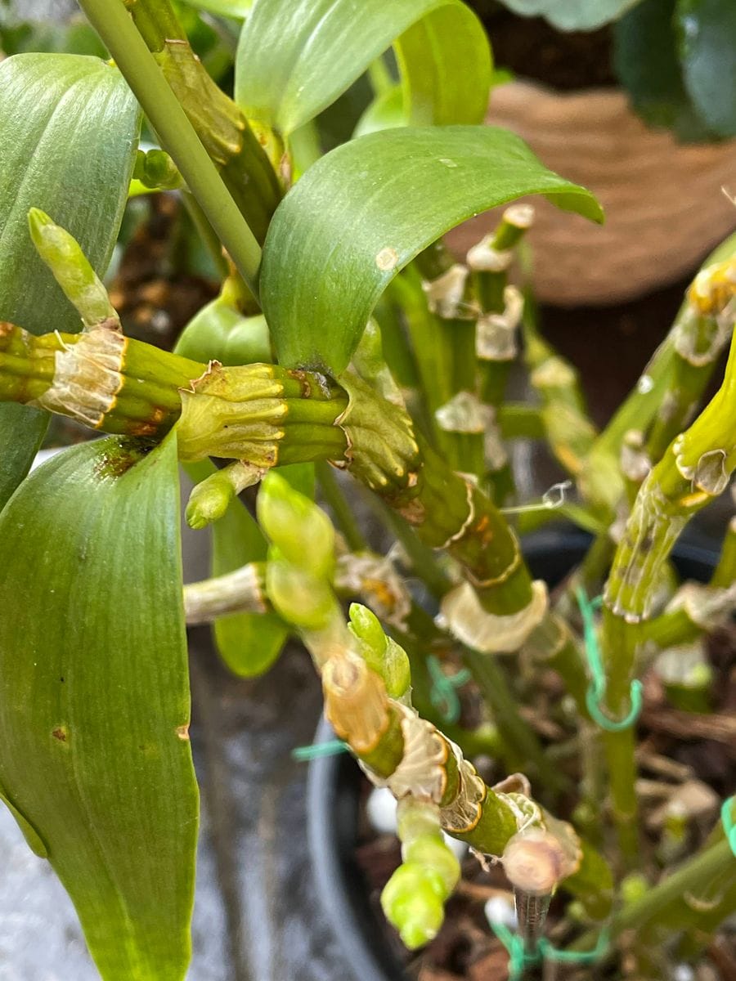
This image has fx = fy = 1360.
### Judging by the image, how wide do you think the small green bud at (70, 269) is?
6 mm

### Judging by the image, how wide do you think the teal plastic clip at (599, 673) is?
12 mm

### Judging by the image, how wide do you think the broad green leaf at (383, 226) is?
23 mm

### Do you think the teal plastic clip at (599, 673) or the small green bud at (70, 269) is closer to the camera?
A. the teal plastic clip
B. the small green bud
B. the small green bud

